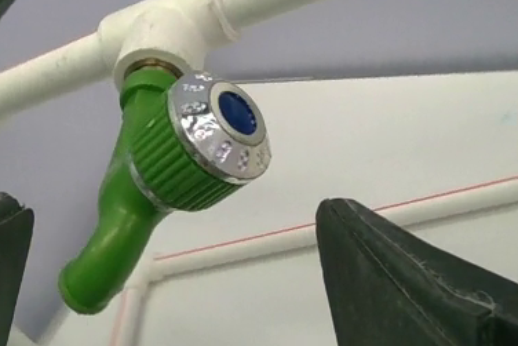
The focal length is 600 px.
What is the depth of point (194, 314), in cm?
64.3
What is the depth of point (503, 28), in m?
0.653
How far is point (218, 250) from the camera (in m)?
0.667
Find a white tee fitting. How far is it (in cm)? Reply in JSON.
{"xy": [171, 26], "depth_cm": 25.5}
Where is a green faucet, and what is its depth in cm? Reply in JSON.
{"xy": [192, 150], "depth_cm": 16.9}
